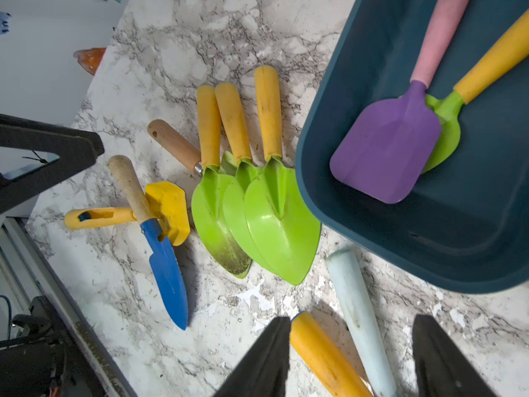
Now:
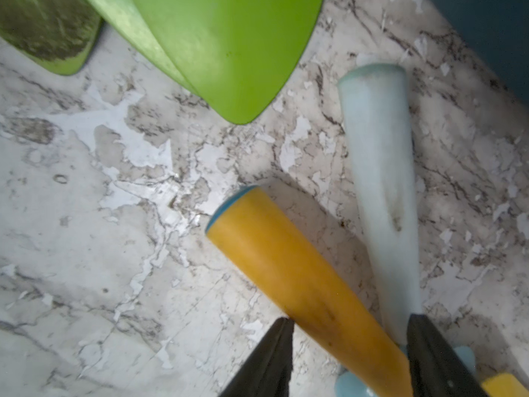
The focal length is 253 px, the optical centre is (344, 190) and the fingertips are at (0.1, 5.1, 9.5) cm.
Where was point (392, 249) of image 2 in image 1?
[358, 338]
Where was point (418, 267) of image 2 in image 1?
[378, 350]
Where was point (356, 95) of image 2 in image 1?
[333, 266]
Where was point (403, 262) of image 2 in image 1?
[365, 346]
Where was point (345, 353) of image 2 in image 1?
out of view
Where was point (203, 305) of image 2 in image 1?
[290, 382]
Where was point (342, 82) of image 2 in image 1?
[330, 259]
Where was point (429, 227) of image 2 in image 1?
[394, 325]
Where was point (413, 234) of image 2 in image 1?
[368, 328]
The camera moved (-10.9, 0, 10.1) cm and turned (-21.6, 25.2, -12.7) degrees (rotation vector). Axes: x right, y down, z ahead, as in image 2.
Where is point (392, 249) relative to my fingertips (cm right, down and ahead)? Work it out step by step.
In image 1: (358, 338)
Lens distortion: small
Corrected for the turn = (358, 338) rotated by (21.6, -25.2, 12.7) degrees = (225, 223)
Disparity in x = 225 - 392 = -167 px
Pixels from centre = 225 - 344 = -119 px
Depth = (focal length * move right - pixels from centre * move ahead) / disparity = (253 * (-10.9) - (-119) * 10.1) / (-167) = (-2757.7 - (-1201.9)) / (-167) = -1555.8 / (-167) = 9.3 cm
Right of the camera = (x - centre x) * depth / focal length = (392 - 344) * 9.3 / 253 = 1.8 cm
Down from the camera = (y - centre y) * depth / focal length = (249 - 190) * 9.3 / 253 = 2.2 cm
Offset = (right, down, depth) - fingertips = (1.8, 2.2, 9.3) - (0.1, 5.1, 9.5) = (1.7, -2.9, -0.2) cm
Between the fingers? no
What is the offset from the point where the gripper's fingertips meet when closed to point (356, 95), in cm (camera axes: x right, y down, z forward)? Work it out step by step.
In image 1: (333, 266)
Lens distortion: small
Corrected for the turn = (333, 266) rotated by (21.6, -25.2, 12.7) degrees = (206, 153)
Disparity in x = 206 - 356 = -150 px
Pixels from centre = 206 - 344 = -138 px
Depth = (focal length * move right - pixels from centre * move ahead) / disparity = (253 * (-10.9) - (-138) * 10.1) / (-150) = (-2757.7 - (-1393.8)) / (-150) = -1363.9 / (-150) = 9.1 cm
Right of the camera: about 0.4 cm
Down from the camera: about -3.2 cm
Offset = (right, down, depth) - fingertips = (0.4, -3.2, 9.1) - (0.1, 5.1, 9.5) = (0.3, -8.3, -0.4) cm
Between the fingers? no
